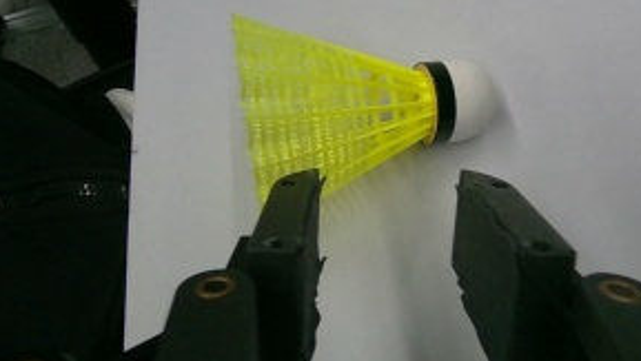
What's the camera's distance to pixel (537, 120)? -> About 15.8 cm
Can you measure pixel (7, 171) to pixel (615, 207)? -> About 27.7 cm
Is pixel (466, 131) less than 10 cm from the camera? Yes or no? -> No
